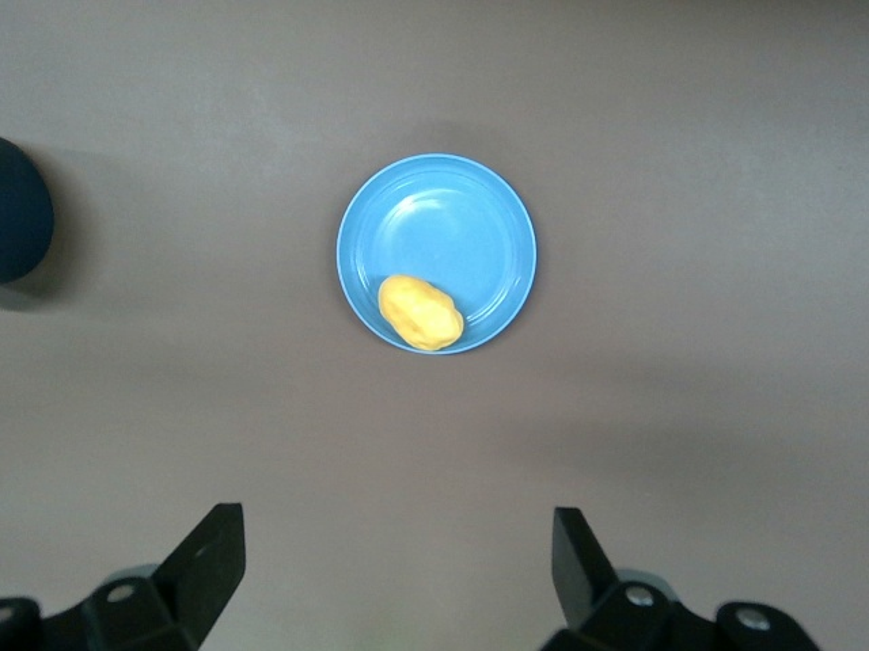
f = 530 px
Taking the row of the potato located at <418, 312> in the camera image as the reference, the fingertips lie below it.
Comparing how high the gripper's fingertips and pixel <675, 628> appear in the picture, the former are higher.
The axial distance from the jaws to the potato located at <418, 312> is 348 mm.
